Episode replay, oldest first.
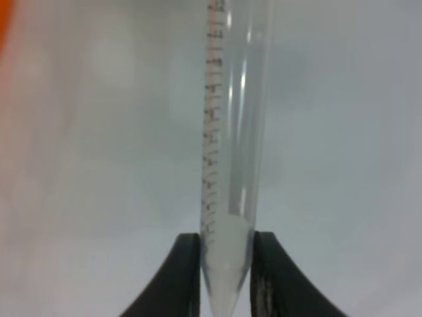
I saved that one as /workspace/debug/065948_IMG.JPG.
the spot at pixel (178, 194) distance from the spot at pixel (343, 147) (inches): 3.3
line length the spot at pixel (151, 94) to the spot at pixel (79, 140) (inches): 1.6
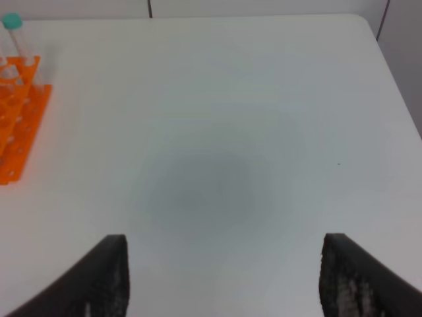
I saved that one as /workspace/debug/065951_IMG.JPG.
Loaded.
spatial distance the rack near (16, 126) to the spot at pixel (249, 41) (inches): 14.1
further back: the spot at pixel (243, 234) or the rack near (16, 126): rack near (16, 126)
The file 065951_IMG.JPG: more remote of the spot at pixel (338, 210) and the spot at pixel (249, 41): spot at pixel (249, 41)
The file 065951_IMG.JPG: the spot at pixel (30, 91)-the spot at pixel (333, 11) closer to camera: spot at pixel (30, 91)
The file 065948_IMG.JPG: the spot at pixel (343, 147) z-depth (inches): 7.9
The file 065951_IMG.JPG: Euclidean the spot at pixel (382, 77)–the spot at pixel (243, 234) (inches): 12.9
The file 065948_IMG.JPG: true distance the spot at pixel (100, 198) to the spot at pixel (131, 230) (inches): 0.9
